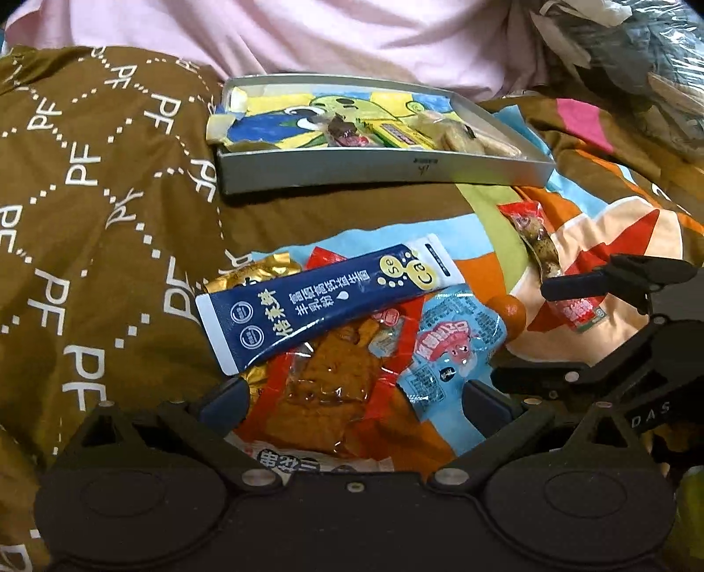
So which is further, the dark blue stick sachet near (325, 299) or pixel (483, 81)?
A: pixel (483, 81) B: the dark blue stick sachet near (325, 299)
A: pixel (483, 81)

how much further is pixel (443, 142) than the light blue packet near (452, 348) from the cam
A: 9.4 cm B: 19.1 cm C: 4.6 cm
A: 9.4 cm

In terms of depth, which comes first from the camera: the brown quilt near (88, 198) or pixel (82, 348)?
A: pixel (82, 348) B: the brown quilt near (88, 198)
A: pixel (82, 348)

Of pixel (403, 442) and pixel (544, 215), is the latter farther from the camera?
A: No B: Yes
B: Yes

